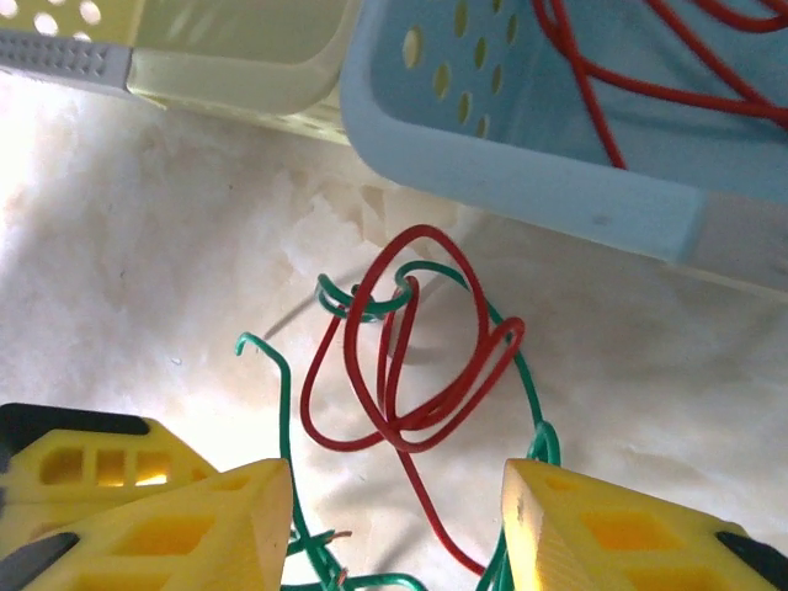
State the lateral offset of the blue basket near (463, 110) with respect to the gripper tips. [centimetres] right 1.8
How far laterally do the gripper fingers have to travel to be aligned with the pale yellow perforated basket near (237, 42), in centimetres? left 7.0
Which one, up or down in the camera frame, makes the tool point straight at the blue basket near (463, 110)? up
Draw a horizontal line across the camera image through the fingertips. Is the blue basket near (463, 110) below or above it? above
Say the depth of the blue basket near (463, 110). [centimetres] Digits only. 12.8
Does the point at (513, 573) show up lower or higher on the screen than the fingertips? lower
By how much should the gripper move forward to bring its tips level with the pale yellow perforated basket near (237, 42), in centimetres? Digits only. 17.4
